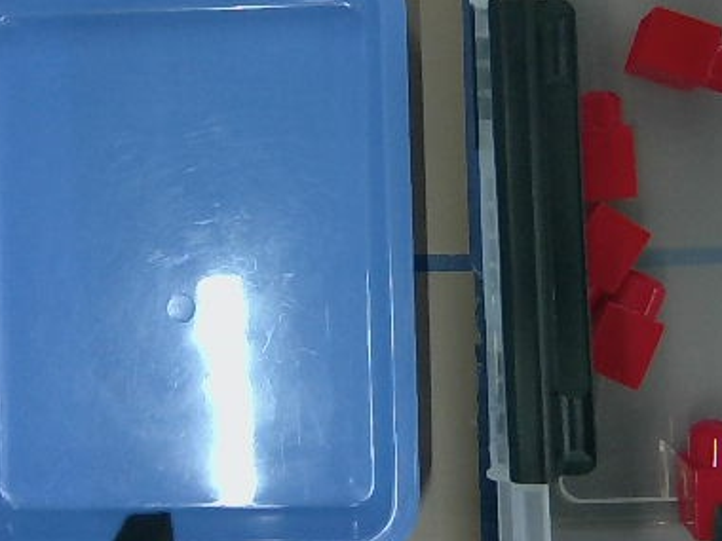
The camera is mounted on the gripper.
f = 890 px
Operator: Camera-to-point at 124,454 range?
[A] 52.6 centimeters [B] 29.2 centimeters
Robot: [A]
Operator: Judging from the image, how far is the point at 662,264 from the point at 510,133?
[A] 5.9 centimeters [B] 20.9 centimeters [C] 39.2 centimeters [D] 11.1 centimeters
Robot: [B]
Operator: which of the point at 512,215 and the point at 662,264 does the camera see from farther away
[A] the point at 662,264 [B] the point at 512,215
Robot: [A]
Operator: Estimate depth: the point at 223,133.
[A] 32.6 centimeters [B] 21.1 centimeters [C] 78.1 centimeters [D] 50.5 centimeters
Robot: [D]
